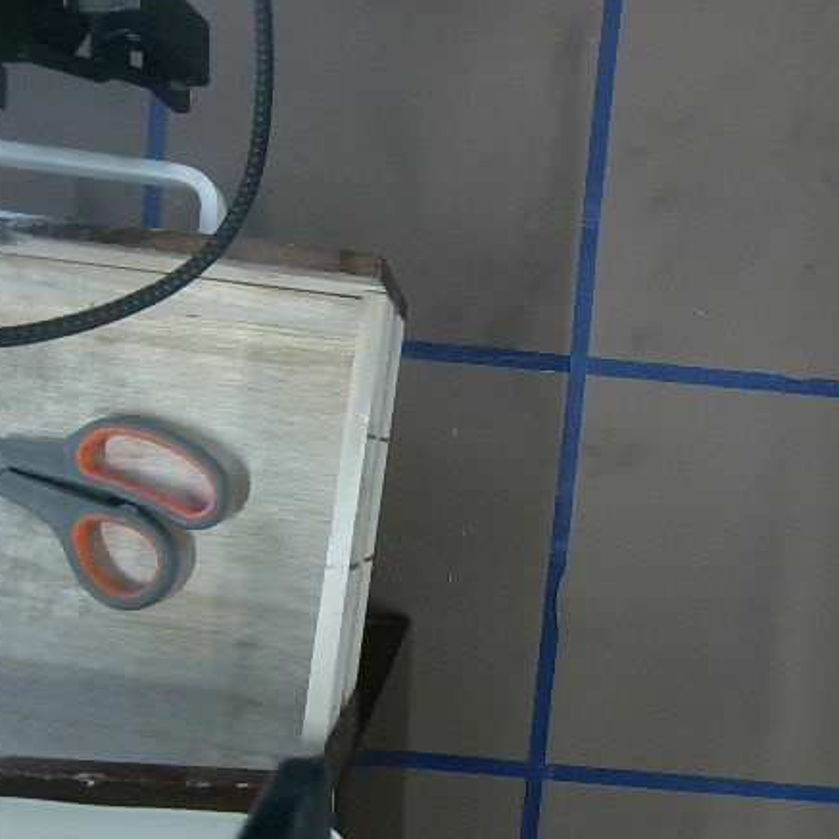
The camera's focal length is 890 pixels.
(1) in my own camera frame should I move up or down so I'm pointing straight at the scissors
Solution: up
(2) How far does the scissors sit to either side of the jaws?
Solution: left 8.3 inches
(3) distance camera the scissors
Solution: 15.2 inches
